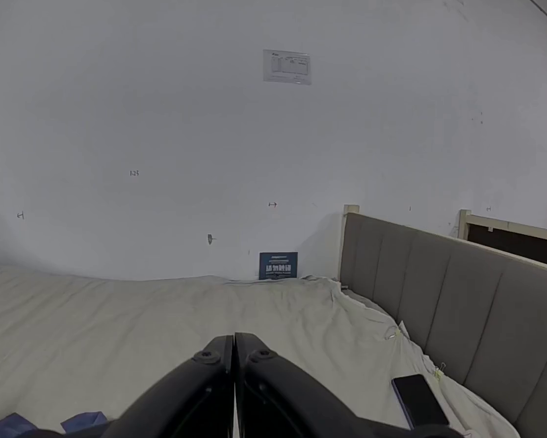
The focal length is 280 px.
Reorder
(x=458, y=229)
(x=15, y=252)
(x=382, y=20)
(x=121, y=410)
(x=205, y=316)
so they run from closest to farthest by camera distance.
1. (x=121, y=410)
2. (x=205, y=316)
3. (x=15, y=252)
4. (x=382, y=20)
5. (x=458, y=229)

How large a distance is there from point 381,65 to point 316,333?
130.2cm

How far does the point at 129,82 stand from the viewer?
3.363 feet

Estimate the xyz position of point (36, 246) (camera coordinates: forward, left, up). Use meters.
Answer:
(1.018, 1.142, -0.139)

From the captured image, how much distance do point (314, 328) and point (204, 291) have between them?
0.46 metres

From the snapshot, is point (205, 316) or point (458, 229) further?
point (458, 229)

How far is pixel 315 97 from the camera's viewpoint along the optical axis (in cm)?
120.3

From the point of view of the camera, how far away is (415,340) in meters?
0.64

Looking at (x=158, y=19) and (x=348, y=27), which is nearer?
(x=158, y=19)

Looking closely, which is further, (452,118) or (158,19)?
(452,118)

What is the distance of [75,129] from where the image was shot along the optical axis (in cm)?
100.0

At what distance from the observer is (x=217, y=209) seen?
118.0cm

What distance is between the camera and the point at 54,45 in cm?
90.1

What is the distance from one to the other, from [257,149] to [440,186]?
104.6 centimetres

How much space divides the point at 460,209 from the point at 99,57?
6.873 feet

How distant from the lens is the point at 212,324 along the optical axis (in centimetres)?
76.3

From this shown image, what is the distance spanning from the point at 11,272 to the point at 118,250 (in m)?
0.57

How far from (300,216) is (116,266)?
2.869 feet

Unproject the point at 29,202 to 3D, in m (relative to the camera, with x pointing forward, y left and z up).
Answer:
(0.986, 1.165, 0.080)

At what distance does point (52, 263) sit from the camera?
1.04m

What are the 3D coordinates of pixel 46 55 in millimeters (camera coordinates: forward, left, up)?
(899, 1095, 823)

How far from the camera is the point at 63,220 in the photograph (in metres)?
1.04

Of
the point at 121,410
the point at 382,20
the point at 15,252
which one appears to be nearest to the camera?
the point at 121,410
